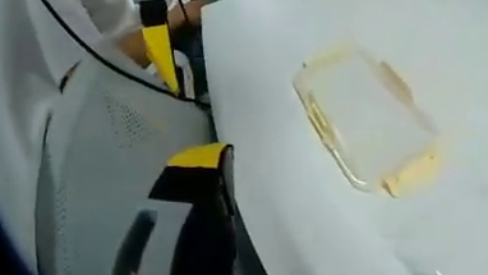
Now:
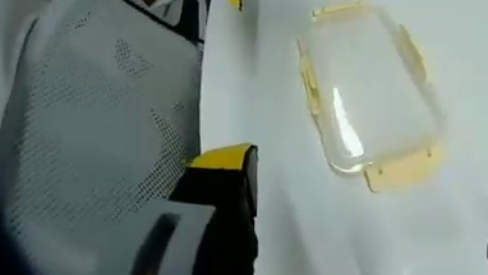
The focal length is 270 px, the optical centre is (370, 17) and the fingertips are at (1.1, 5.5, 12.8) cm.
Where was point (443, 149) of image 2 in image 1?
[443, 151]
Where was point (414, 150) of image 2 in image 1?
[419, 157]
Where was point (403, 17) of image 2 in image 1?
[382, 54]
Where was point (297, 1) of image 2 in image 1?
[284, 56]
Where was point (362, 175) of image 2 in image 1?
[382, 187]
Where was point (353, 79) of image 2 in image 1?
[351, 113]
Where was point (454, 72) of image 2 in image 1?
[435, 91]
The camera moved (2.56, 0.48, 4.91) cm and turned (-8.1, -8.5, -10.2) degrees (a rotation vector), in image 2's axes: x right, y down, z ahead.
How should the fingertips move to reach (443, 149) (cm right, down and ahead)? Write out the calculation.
Match in image 1: (443, 151)
Lens distortion: too large to triangulate
Depth: about 20.4 cm
Right of the camera: about 6.2 cm
Down from the camera: about 11.1 cm
Offset = (right, down, depth) - fingertips = (6.2, 11.1, 20.4) - (1.1, 5.5, 12.8) = (5.1, 5.6, 7.6) cm
If I closed now, would that point be between the fingertips? no
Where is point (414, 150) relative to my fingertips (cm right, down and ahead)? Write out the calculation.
Match in image 1: (419, 157)
Lens distortion: too large to triangulate
Depth: about 20.3 cm
Right of the camera: about 3.6 cm
Down from the camera: about 11.0 cm
Offset = (right, down, depth) - fingertips = (3.6, 11.0, 20.3) - (1.1, 5.5, 12.8) = (2.5, 5.5, 7.5) cm
If I closed now, would that point be between the fingertips? no
